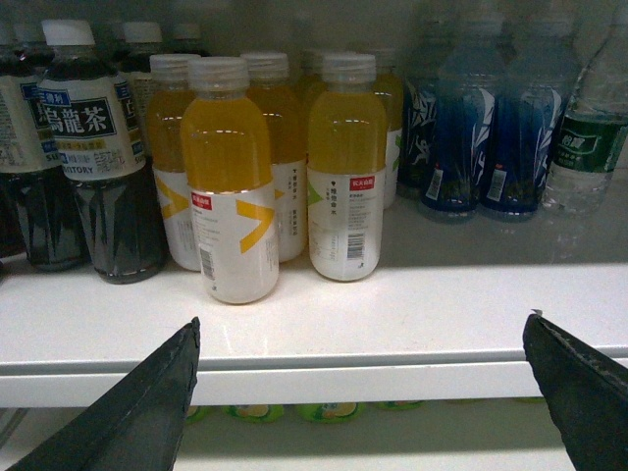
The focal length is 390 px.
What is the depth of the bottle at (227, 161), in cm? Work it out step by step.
Real size ≈ 18.3 cm
Endpoints: (216, 57), (243, 302)
Apparent size = √((243 - 216)² + (302 - 57)²) = 246 px
Depth = focal length · real size / apparent size = 390 · 18.3 / 246 = 29.0 cm
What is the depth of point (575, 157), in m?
0.427
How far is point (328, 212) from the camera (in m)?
0.326
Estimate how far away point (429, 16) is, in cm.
48.4
